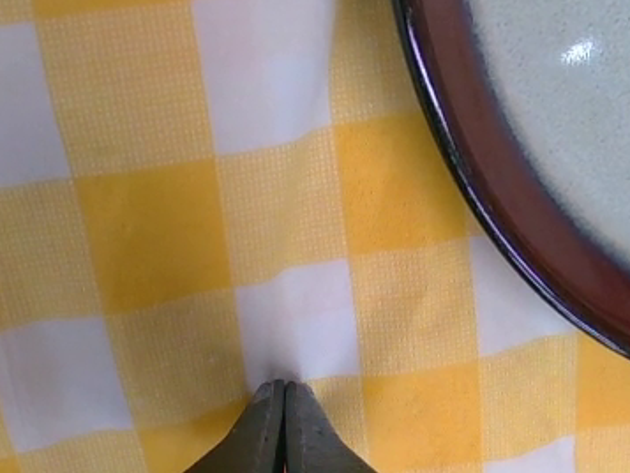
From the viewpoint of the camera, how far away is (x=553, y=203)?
0.444ft

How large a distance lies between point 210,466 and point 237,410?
5.0 cm

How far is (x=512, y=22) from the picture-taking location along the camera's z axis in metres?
0.12

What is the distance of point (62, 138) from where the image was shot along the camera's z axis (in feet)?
0.39

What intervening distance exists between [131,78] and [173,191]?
2.1 centimetres

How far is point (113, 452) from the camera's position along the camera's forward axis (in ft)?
0.45

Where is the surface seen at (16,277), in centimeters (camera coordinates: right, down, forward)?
(-5.7, 0.8, 12.5)

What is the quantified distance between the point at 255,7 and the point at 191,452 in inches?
3.49

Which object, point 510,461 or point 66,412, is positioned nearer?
point 66,412

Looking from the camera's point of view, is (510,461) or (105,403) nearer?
(105,403)

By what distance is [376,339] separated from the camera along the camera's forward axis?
141mm

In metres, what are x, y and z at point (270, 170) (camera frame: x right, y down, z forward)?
(-0.009, -0.012, 0.128)

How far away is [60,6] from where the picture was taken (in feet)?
0.38

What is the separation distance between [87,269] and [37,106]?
1.19 inches

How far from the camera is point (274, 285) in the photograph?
0.13 m

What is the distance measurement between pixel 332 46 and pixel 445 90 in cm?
2.1

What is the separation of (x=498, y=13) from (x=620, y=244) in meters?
0.05

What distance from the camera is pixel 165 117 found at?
0.402ft

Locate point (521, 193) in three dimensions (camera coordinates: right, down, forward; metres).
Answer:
(0.038, -0.008, 0.131)

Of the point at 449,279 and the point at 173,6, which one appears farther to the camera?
the point at 449,279

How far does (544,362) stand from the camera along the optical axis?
0.15m
